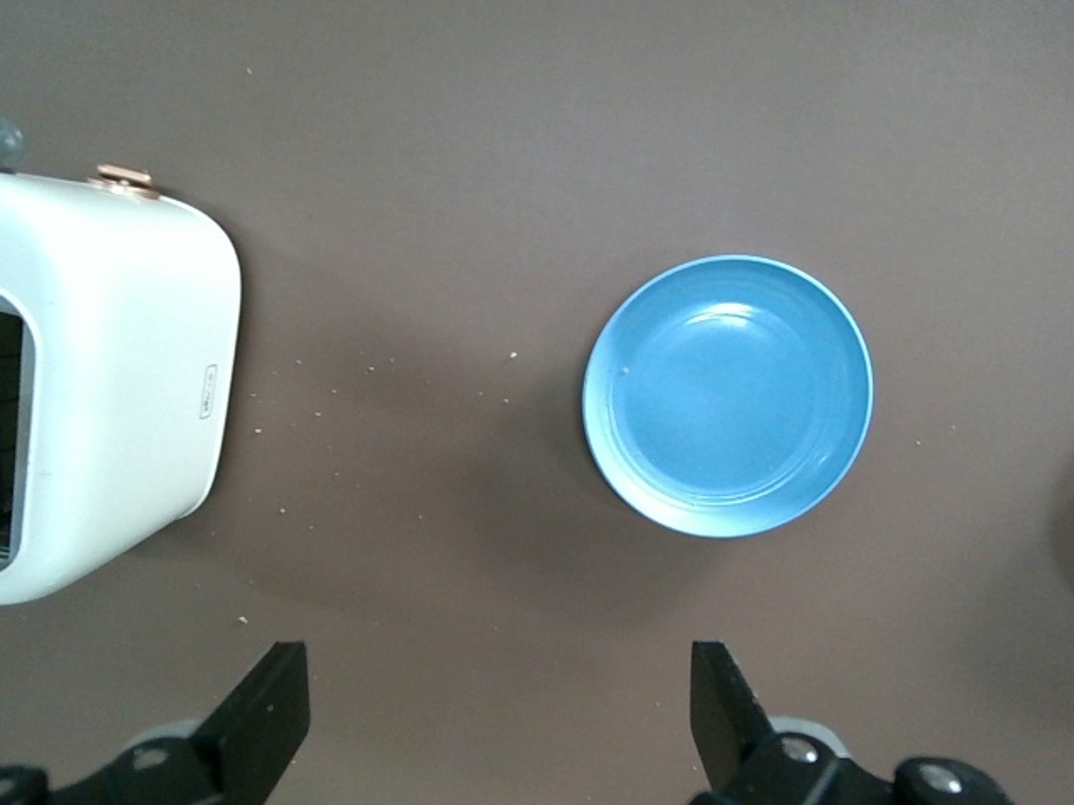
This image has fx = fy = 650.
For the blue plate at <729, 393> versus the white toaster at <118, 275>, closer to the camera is the white toaster.
